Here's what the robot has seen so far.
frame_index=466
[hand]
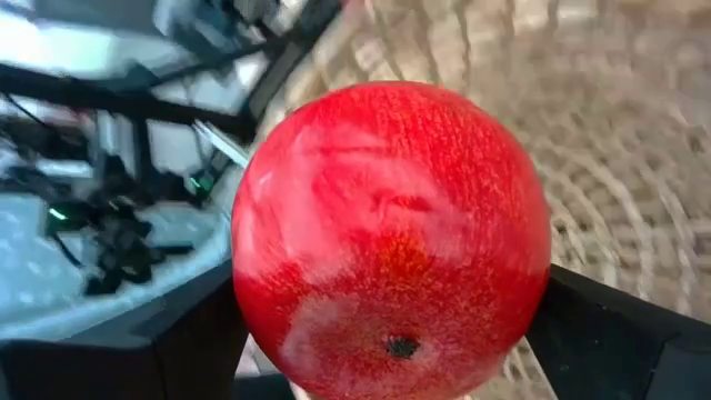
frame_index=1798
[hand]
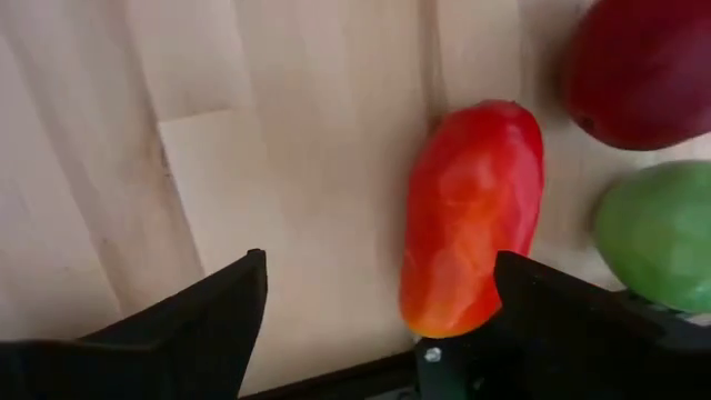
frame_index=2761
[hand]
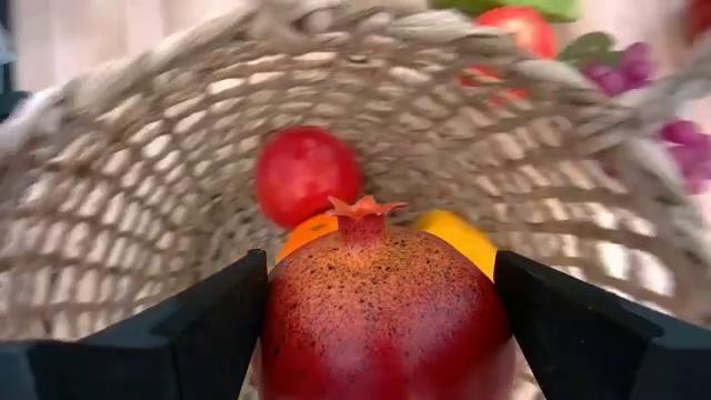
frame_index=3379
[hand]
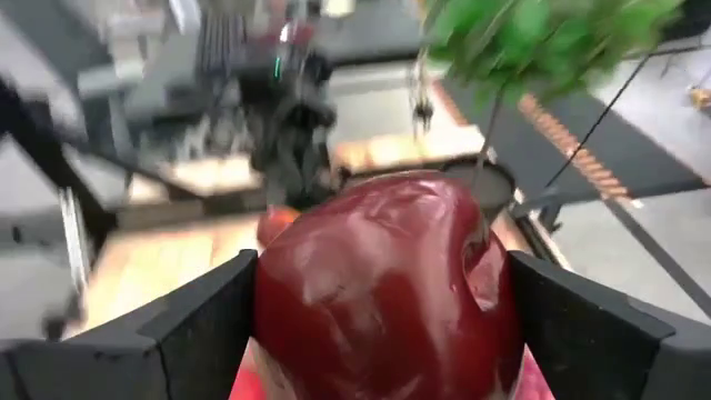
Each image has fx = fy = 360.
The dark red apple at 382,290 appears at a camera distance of 3.1 inches.
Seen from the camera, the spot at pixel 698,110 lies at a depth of 91.3 inches.
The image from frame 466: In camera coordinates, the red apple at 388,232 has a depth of 2.6 inches.
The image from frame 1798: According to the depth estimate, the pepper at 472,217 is 5.9 inches from the camera.
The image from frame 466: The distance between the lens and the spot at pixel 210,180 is 30.8 inches.
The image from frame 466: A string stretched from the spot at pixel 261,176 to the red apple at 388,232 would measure 1.2 inches.
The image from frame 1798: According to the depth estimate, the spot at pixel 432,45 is 7.0 inches from the camera.
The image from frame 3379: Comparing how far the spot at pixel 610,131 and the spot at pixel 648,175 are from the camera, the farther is the spot at pixel 610,131.
